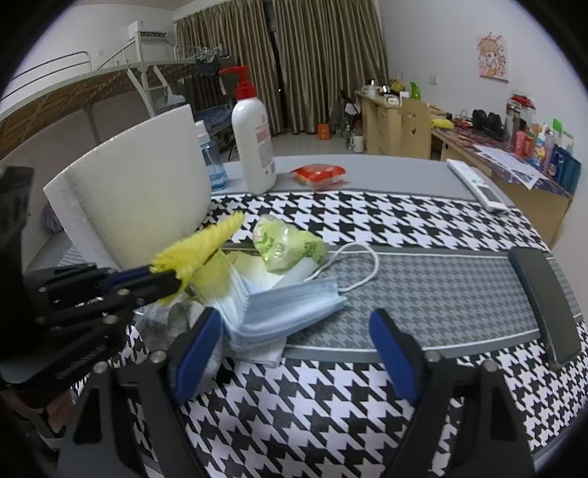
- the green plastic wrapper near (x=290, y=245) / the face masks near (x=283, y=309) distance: 0.065 m
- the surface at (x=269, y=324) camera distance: 0.138 m
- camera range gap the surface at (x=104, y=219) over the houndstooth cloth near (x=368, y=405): 0.028 m
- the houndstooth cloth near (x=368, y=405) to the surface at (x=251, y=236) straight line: 0.212 m
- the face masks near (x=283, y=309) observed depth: 0.144 m
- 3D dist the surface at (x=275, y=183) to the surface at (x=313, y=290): 0.249 m
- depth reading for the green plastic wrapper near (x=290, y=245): 0.193 m
